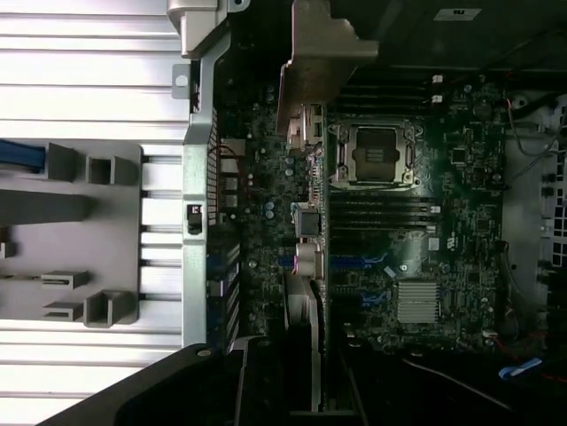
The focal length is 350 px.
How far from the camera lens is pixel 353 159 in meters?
0.375

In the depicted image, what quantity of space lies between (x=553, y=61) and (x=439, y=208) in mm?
182

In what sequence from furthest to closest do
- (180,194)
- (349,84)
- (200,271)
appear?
(180,194) > (349,84) > (200,271)

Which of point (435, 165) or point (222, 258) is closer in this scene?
point (222, 258)

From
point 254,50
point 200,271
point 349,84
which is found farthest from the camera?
point 349,84

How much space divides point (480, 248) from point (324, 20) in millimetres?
360

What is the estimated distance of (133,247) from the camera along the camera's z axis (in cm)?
39.8

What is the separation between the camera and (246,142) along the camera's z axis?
1.238 feet

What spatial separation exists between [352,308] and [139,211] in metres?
0.263

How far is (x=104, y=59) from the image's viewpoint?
0.396 metres

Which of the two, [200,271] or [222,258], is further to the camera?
[222,258]

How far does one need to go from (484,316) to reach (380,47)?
0.306m

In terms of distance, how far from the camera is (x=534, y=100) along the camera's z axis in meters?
0.390

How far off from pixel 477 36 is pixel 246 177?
9.84 inches

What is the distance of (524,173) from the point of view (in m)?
0.383

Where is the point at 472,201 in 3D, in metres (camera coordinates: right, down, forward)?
(0.208, -0.018, 0.379)

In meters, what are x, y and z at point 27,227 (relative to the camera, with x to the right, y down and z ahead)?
(-0.294, 0.012, 0.396)

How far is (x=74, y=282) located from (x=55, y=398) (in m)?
0.154

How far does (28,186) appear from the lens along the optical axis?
39.6cm

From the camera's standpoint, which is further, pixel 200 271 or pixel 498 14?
pixel 498 14

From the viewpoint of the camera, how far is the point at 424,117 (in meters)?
0.376

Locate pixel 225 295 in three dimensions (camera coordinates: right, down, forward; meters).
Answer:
(-0.047, 0.063, 0.285)

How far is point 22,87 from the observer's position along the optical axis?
40.0 centimetres
